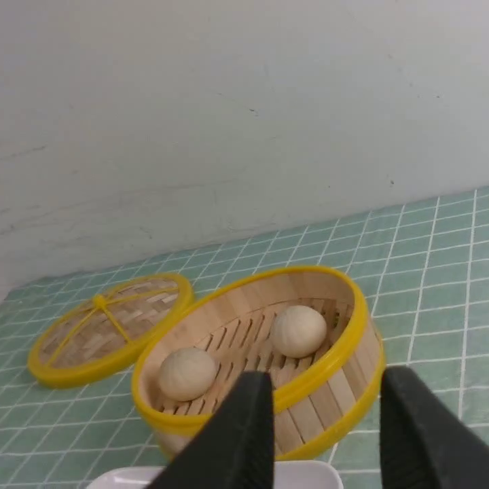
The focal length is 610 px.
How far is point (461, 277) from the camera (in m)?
0.642
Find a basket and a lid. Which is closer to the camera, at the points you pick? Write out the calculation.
Basket: pixel (327, 382), depth ≈ 47.9 cm
Lid: pixel (92, 343), depth ≈ 77.3 cm
Compare the depths: 47.9 < 77.3
Closer to the camera: basket
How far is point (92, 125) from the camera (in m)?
0.926
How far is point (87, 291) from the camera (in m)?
1.026
